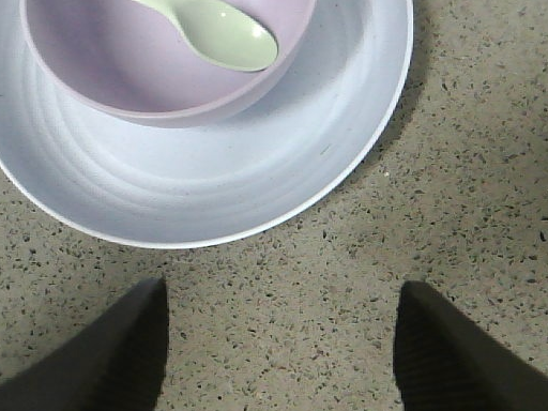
Sideways move to line up with the mint-green spoon at pixel 219,32, please. Round it. Don't use digits.
Left by three centimetres
Must the end effector translate rightward to align with the bowl at pixel 106,47? Reply YES or NO.
NO
in my own camera frame should I move up or down so I'm pointing straight at the bowl at pixel 106,47
Up
